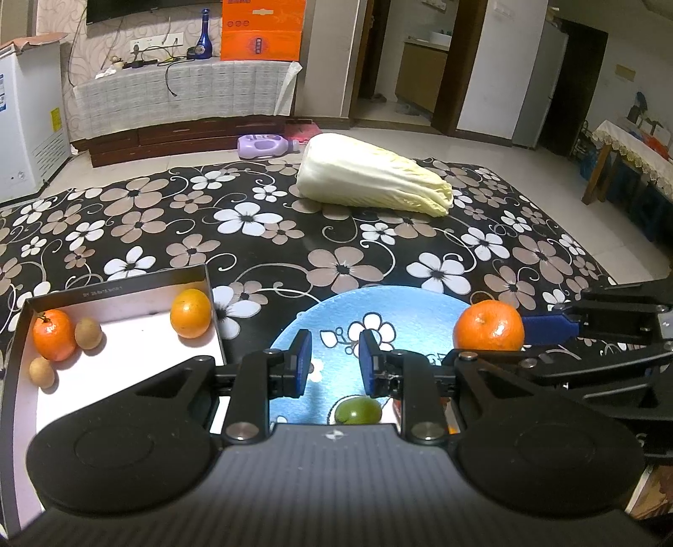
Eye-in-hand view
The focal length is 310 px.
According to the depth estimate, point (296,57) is 4.5 ft from the camera.
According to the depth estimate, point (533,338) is 0.5 ft from the camera.
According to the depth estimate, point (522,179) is 6.8 ft from the camera.
